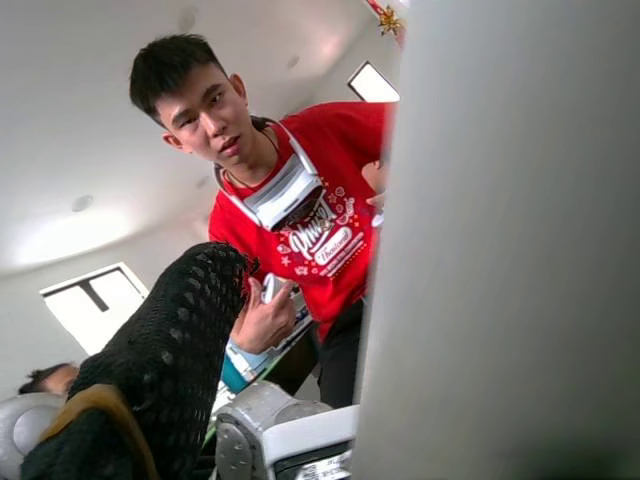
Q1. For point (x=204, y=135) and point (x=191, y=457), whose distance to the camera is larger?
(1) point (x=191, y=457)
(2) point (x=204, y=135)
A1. (2) point (x=204, y=135)

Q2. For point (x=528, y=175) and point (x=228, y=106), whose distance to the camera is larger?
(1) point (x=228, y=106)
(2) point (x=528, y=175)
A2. (1) point (x=228, y=106)

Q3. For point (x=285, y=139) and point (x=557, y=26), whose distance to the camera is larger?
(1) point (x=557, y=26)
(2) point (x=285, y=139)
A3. (2) point (x=285, y=139)

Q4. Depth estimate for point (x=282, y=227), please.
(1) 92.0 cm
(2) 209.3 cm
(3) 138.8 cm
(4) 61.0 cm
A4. (1) 92.0 cm

